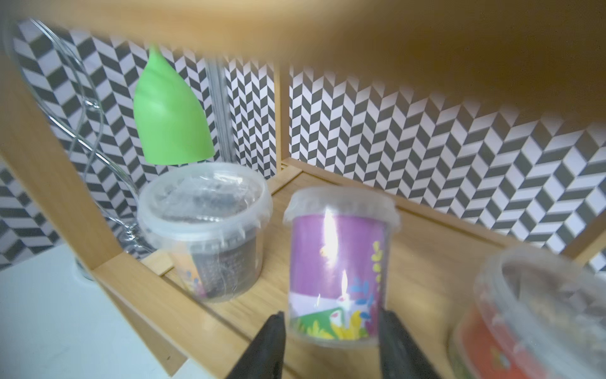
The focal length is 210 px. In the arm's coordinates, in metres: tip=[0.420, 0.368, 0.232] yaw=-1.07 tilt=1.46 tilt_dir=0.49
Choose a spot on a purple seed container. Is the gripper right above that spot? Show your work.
Purple seed container: pixel (339, 265)
Going straight down, the gripper lands at: (321, 319)
Offset right in the picture ≈ 0.006 m
Offset up in the picture ≈ 0.011 m
Picture right, in the arm's axes = (cos(yaw), sin(yaw)) = (cos(-1.07), sin(-1.07)) = (0.480, -0.877)
Picture up, in the arm's axes = (-sin(yaw), cos(yaw)) = (0.877, 0.480)
Move = offset right · picture right + offset up · picture up = 0.006 · (0.480, -0.877) + 0.011 · (0.877, 0.480) = (0.013, 0.000) m
New position = tip + move = (0.420, 0.368) + (0.013, 0.000) = (0.433, 0.368) m
Length of the move = √(0.013² + 0.000²) = 0.013 m
Lined up (within 0.02 m)? 0.013 < 0.02, so yes
